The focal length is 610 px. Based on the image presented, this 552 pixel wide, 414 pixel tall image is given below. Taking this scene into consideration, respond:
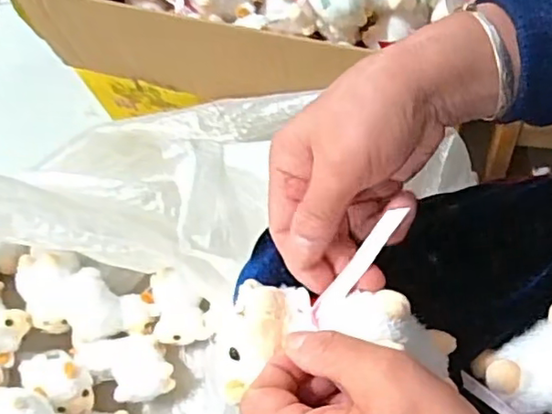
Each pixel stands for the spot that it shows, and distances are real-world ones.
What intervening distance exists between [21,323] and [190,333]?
0.634ft

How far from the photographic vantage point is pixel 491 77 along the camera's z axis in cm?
30.6

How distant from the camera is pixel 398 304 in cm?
29.8

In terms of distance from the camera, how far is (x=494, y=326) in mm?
339

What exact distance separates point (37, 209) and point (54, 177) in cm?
13.2

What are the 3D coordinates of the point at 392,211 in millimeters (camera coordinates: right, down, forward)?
(59, 2, 299)

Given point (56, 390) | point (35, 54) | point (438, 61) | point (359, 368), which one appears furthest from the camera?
point (35, 54)

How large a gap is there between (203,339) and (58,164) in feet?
0.906

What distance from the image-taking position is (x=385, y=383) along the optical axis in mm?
242

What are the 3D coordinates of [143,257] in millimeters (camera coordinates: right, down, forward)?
(-141, 59, 730)

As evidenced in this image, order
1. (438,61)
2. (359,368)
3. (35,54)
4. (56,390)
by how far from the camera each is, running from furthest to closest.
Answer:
(35,54)
(56,390)
(438,61)
(359,368)

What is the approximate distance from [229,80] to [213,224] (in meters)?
0.185

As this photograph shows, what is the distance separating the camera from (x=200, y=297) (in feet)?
2.633

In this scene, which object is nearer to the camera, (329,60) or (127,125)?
(329,60)

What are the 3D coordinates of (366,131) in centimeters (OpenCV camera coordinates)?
(4.4, -3.6, 29.1)

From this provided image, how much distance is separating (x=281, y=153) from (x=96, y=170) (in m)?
0.543

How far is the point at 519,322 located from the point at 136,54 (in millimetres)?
589

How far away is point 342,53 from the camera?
2.144ft

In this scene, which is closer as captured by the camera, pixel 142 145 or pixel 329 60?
pixel 329 60

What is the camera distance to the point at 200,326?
0.810m

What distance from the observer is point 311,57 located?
0.678 meters

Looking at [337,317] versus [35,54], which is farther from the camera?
[35,54]

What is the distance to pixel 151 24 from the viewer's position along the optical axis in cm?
72.8
